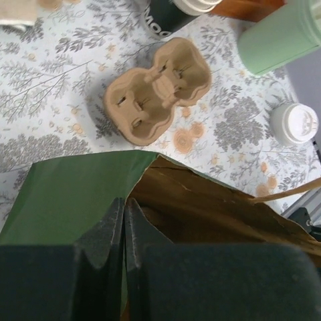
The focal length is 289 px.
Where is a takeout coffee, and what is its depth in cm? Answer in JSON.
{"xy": [294, 123], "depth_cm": 60.7}
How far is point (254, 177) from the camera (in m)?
0.590
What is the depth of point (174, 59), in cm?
50.9
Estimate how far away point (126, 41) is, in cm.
48.9
